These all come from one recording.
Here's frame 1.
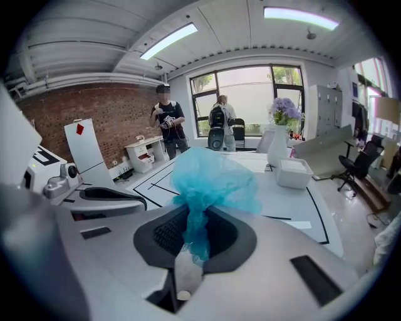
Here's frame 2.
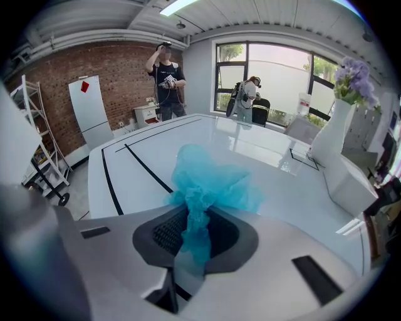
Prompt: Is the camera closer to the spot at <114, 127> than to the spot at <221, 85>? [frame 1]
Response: yes

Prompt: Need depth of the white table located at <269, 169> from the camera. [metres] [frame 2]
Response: It's about 0.17m away.

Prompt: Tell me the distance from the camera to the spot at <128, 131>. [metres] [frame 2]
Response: It's about 2.13m away.

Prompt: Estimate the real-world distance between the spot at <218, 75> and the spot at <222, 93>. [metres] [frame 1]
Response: Best guess: 0.60m.

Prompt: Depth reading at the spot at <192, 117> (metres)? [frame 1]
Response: Approximately 3.21m.

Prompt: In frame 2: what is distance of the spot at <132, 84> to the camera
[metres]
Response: Approximately 1.73m.

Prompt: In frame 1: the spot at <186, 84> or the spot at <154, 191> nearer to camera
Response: Closer: the spot at <154, 191>

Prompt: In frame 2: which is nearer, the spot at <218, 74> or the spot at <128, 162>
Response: The spot at <128, 162>, by the look of it.

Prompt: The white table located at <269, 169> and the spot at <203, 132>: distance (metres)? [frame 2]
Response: My estimate is 0.23m.

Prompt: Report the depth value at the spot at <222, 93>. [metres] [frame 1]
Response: 2.64m or so.

